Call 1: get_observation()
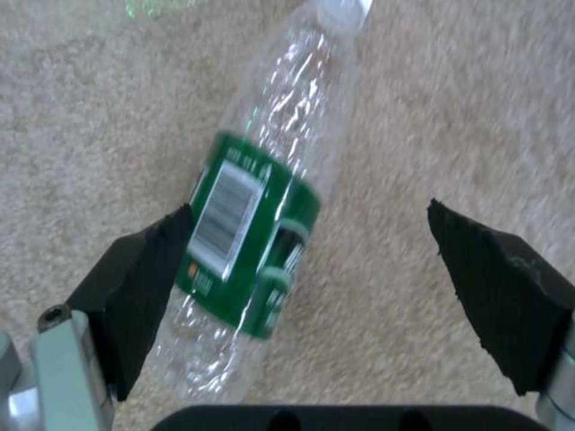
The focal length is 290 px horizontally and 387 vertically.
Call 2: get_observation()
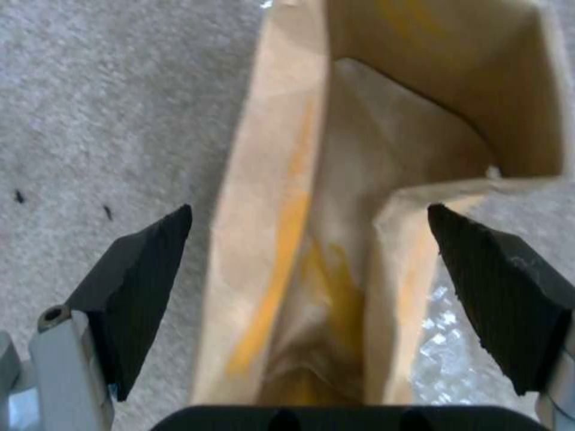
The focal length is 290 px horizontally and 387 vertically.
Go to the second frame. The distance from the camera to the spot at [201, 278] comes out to 17.0 centimetres.
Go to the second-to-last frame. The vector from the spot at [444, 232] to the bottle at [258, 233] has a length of 7.5 centimetres.
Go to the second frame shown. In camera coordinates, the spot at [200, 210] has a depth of 16.4 centimetres.
